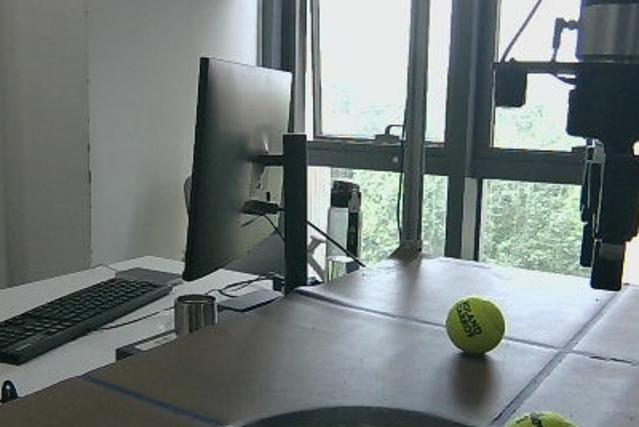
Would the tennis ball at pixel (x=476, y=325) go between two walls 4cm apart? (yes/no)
no
